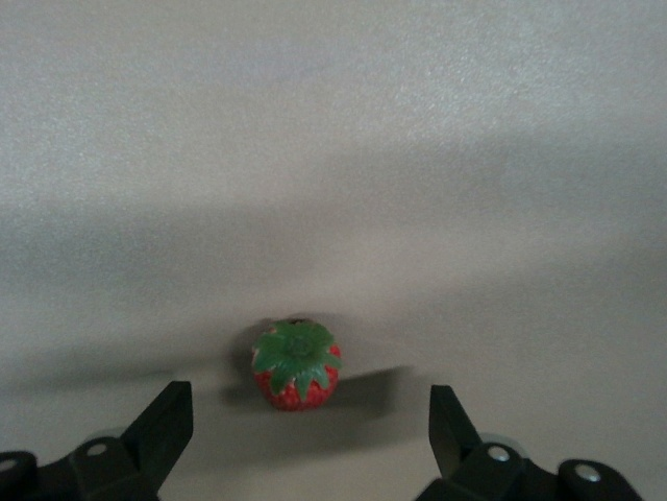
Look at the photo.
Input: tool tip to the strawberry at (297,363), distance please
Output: 36mm.
